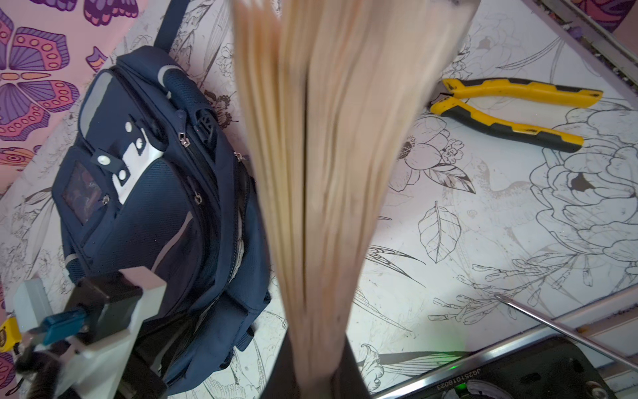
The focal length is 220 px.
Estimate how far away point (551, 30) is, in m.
0.215
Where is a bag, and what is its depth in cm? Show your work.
Location: (156, 196)
Edge pixels: (103, 70), (213, 371)
Apparent size = sqrt((213 - 103)^2 + (371 - 70)^2) = 320 px
Real size ≈ 43.4 cm
Depth = focal length * real size / apparent size = 220 * 43.4 / 320 = 29.8 cm
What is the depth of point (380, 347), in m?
0.249
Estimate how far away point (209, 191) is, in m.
0.268
